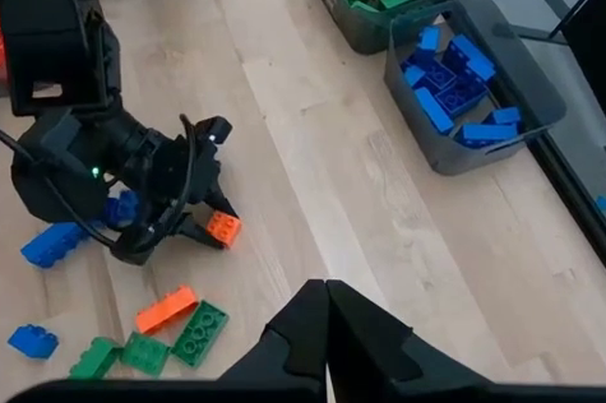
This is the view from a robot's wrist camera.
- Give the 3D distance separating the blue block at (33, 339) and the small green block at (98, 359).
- Roughly 73 millimeters.
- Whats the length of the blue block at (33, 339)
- Roughly 43 millimeters.
